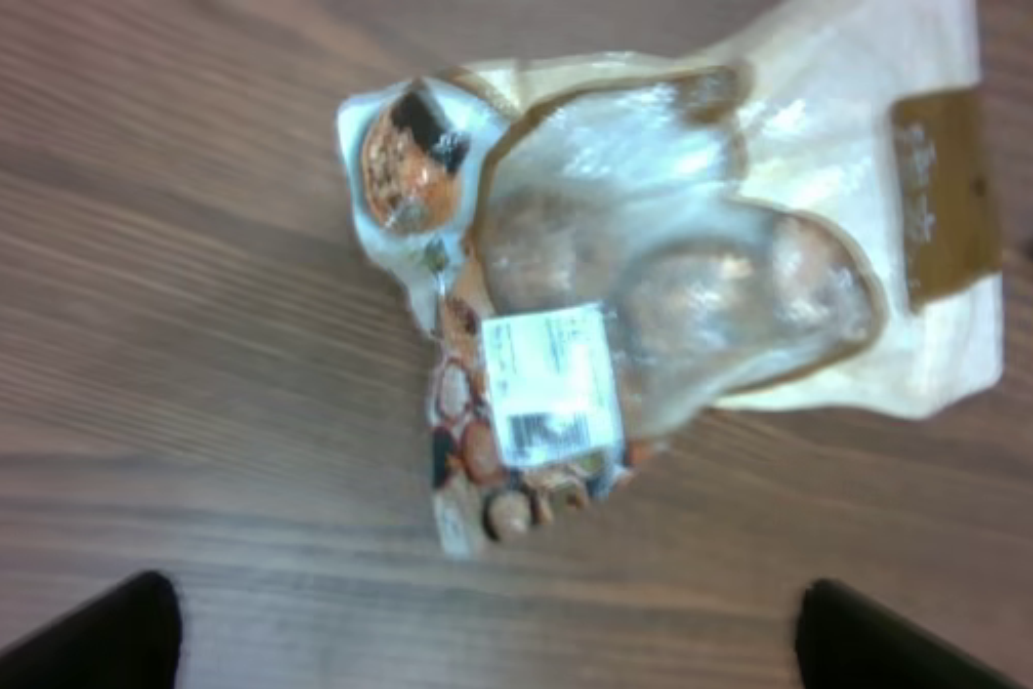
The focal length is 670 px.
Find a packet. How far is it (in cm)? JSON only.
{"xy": [681, 236], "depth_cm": 20.7}
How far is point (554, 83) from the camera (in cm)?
20.4
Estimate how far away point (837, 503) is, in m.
0.26
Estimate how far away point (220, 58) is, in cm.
21.0
